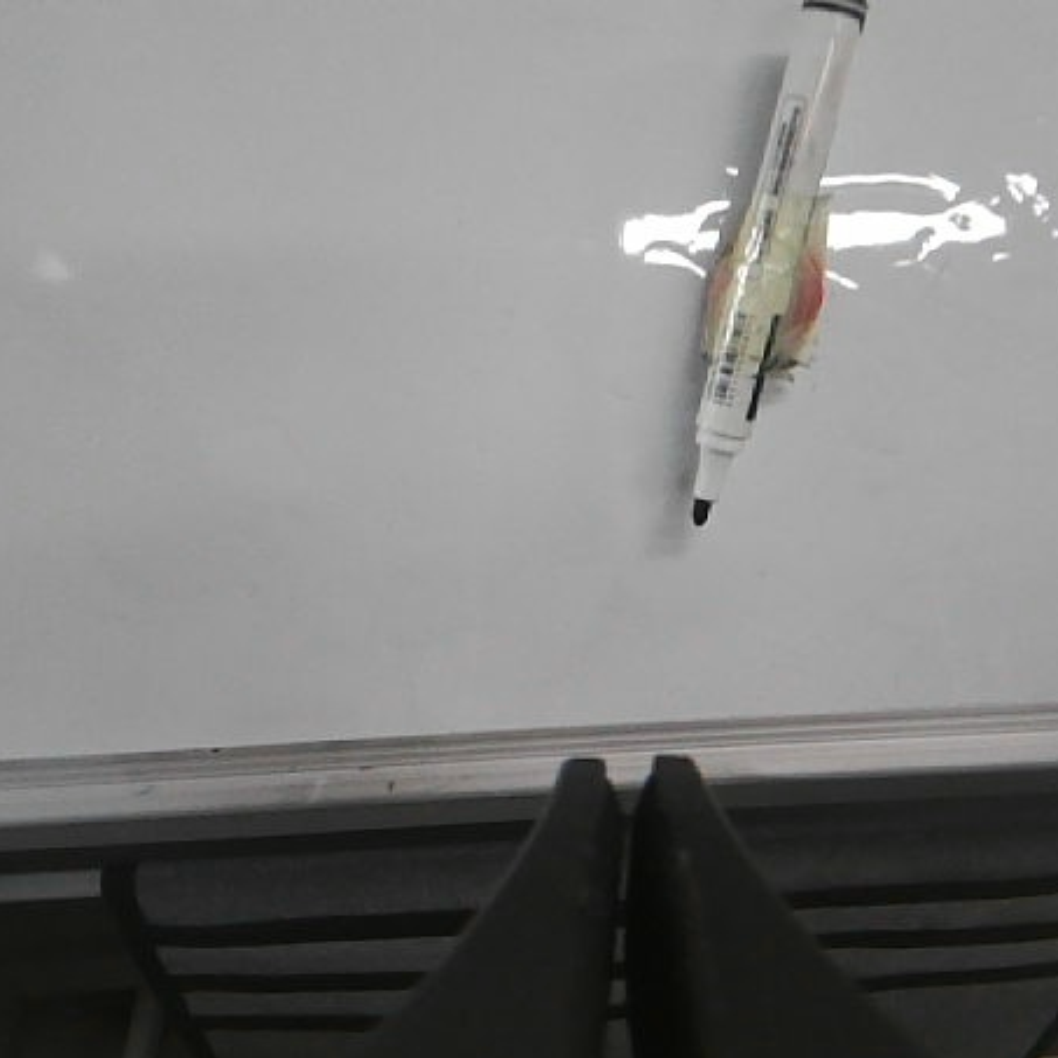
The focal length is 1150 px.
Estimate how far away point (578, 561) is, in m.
0.317
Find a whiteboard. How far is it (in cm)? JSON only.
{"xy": [290, 372], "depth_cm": 30.1}
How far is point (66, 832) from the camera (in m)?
0.328
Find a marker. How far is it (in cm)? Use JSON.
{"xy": [774, 232], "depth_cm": 27.7}
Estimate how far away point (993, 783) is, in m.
0.350
